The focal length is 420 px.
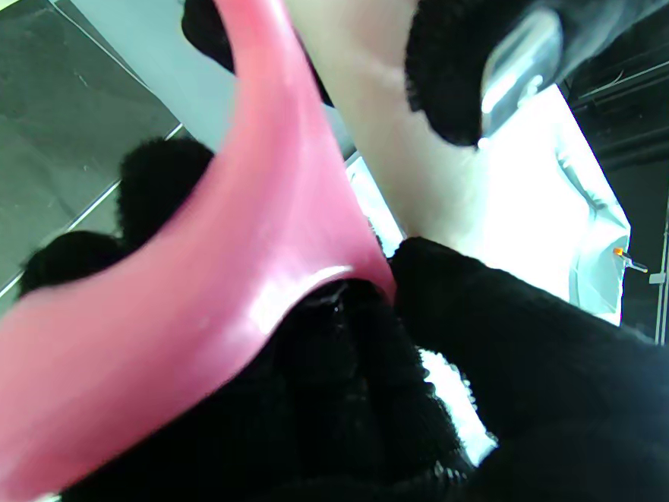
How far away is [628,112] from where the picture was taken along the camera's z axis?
3034mm

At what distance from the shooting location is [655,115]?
2.90 metres

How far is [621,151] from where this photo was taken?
2.80m

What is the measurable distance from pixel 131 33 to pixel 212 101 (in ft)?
0.19

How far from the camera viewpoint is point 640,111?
117.25 inches

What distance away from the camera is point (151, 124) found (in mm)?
465

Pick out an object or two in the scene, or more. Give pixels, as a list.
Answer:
- mostly hidden pink handle [202, 281]

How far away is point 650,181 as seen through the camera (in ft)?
8.63

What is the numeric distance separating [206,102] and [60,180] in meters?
0.23

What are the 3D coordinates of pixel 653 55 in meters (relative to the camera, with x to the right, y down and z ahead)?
(2.528, -1.554, 3.143)

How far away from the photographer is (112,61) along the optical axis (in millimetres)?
459

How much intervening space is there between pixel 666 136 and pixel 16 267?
11.495ft

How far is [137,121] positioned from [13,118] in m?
0.10

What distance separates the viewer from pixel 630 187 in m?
2.68

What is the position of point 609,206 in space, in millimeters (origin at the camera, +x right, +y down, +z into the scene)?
(735, -120, 1067)
